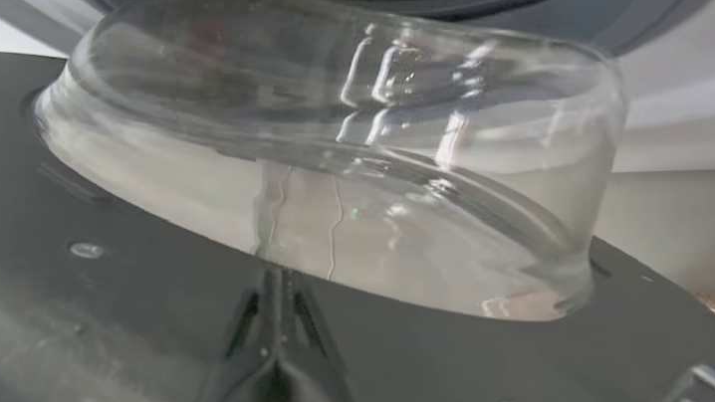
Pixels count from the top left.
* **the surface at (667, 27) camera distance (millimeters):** 302
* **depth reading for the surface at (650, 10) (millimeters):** 289
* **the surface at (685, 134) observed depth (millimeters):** 442
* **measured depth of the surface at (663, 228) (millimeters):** 611
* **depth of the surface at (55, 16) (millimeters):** 360
